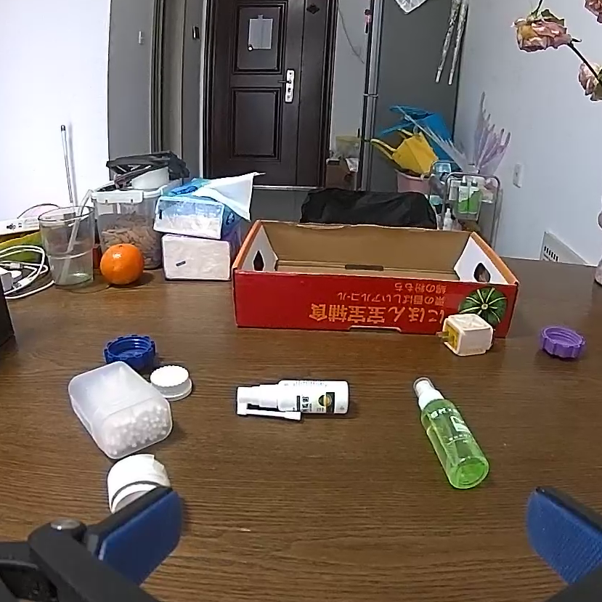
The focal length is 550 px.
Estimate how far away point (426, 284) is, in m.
0.59
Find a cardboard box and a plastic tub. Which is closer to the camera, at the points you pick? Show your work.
Cardboard box: at (344, 278), depth ≈ 58.1 cm
Plastic tub: at (126, 416), depth ≈ 39.2 cm
Comparison: 39.2 < 58.1
Closer: plastic tub
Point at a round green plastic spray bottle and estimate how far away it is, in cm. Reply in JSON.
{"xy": [465, 465], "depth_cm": 38.7}
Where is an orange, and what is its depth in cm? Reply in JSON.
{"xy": [123, 265], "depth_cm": 68.4}
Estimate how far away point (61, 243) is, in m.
0.66
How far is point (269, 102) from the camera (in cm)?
440.6
